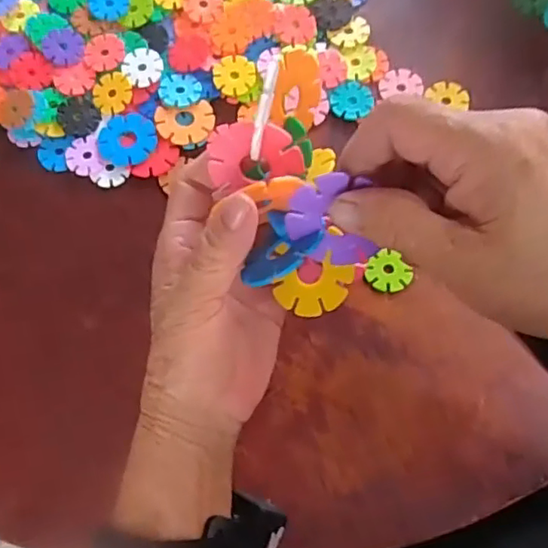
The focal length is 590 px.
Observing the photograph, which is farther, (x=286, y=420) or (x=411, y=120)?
(x=286, y=420)

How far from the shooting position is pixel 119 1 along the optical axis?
47.0 cm

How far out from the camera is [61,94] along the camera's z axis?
43.8 centimetres

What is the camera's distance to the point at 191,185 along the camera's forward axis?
0.286m

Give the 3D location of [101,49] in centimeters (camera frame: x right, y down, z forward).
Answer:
(-13.2, -16.8, 45.2)

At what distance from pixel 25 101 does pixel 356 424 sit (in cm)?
32.9

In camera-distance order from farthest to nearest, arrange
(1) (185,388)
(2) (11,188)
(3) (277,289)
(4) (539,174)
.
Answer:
(2) (11,188)
(3) (277,289)
(1) (185,388)
(4) (539,174)

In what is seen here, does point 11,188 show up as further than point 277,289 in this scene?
Yes

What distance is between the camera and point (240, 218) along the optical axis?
0.780 ft

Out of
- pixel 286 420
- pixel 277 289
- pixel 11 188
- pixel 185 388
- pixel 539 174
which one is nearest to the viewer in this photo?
pixel 539 174

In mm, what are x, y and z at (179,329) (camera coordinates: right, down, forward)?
(-41, 24, 248)

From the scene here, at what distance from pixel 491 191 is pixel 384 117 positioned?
47mm

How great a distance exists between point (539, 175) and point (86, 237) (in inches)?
11.71

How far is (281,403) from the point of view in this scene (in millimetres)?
368

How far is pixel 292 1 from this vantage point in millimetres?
478

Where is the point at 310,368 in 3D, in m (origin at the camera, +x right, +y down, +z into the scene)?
(0.022, 0.062, 0.378)

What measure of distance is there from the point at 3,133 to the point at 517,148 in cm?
36.8

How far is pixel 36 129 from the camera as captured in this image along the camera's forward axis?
0.430 m

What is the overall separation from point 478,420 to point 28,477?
11.10 inches

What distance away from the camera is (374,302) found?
0.395 metres

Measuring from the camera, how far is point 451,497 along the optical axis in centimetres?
35.1

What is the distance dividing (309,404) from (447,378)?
8.8 cm

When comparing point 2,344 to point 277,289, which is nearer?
point 277,289
